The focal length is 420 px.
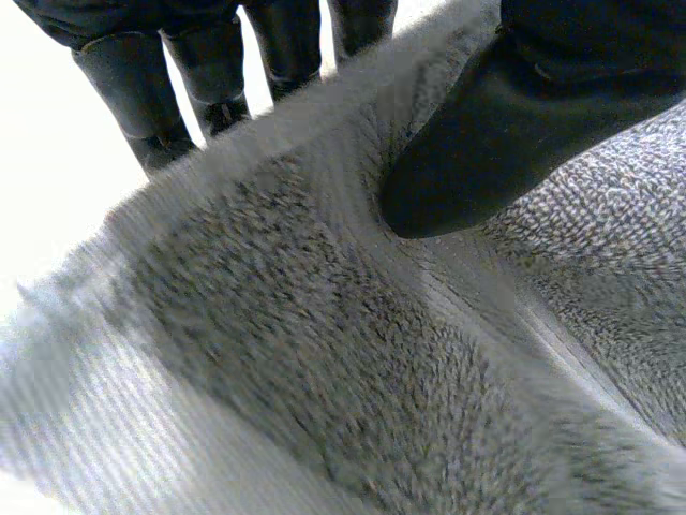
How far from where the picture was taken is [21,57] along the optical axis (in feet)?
1.720

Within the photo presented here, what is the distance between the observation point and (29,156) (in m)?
0.546

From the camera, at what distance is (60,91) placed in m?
0.545
